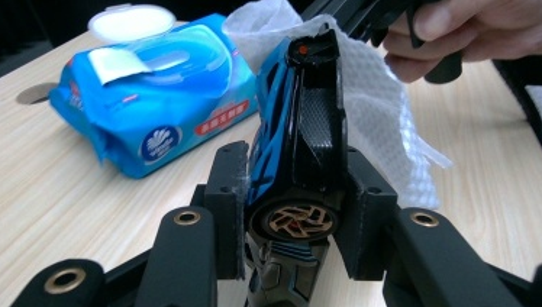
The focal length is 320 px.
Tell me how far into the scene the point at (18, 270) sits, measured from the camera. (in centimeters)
approx. 19.6 cm
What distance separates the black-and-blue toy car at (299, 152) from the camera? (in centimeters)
approx. 8.1 cm
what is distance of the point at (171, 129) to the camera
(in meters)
approx. 0.242 m
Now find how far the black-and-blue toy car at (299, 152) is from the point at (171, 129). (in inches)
approx. 7.2 in
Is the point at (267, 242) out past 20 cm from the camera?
no
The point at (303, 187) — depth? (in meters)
approx. 0.079 m
